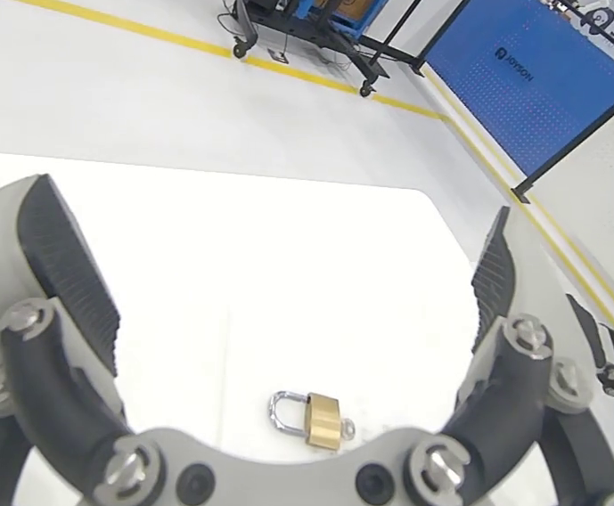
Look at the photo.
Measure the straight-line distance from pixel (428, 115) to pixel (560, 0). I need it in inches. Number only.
47.5
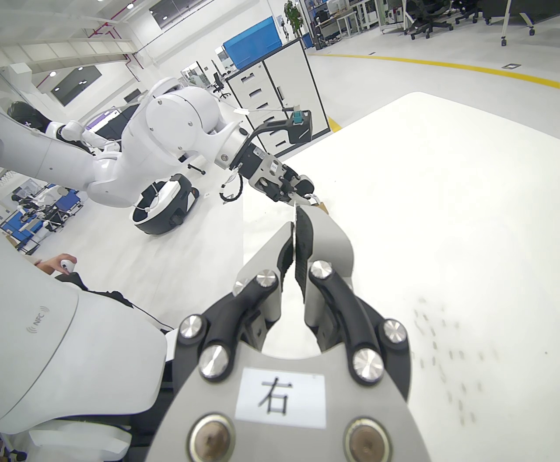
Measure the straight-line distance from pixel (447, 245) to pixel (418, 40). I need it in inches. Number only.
179.8
